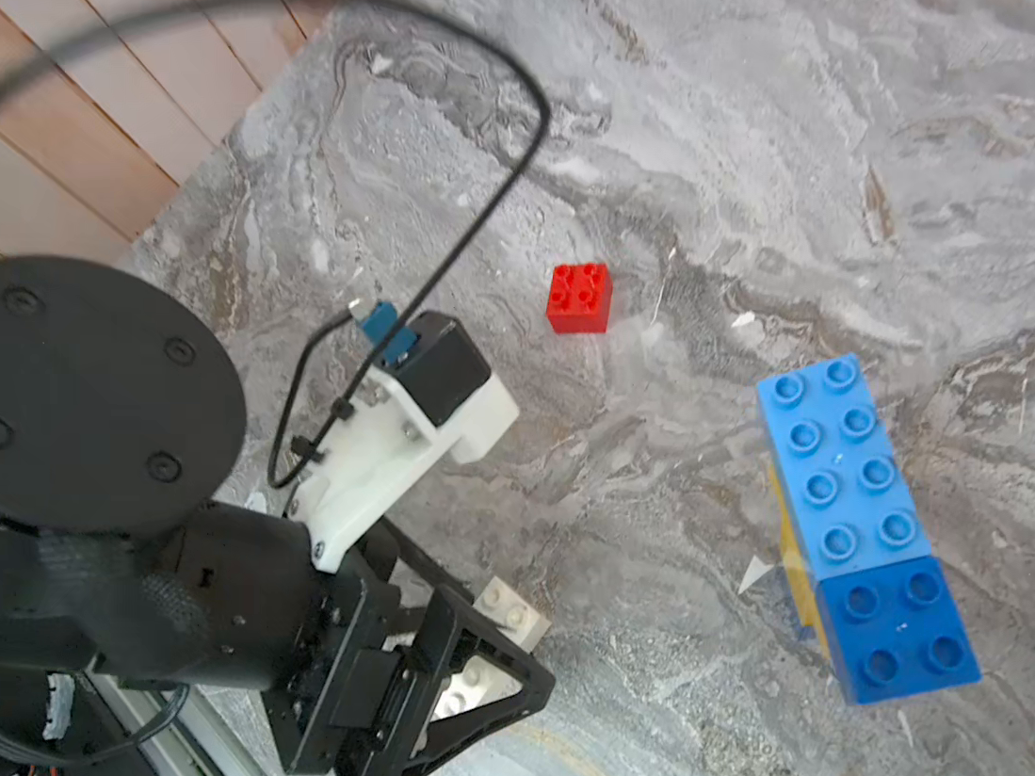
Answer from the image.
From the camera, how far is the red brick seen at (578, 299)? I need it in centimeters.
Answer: Close to 36.0 cm.
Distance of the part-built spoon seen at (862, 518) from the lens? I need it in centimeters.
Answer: 18.5 cm or so.
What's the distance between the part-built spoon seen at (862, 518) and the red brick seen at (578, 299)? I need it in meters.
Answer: My estimate is 0.222 m.
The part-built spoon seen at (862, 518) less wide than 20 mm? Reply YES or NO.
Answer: NO
